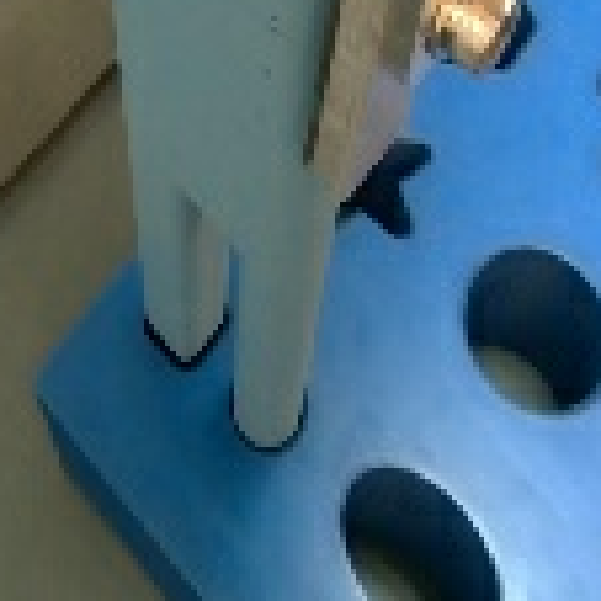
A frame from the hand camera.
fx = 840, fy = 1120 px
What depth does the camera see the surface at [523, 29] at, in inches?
The surface at [523, 29] sits about 12.7 in away.
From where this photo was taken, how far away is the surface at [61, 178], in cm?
It's 33.8 cm away.
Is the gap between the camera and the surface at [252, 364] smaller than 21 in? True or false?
true
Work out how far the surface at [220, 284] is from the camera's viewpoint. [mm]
Maybe 242 mm.
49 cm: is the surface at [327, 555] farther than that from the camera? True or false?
false
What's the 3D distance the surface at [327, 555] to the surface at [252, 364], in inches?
Roughly 1.9 in in a straight line.
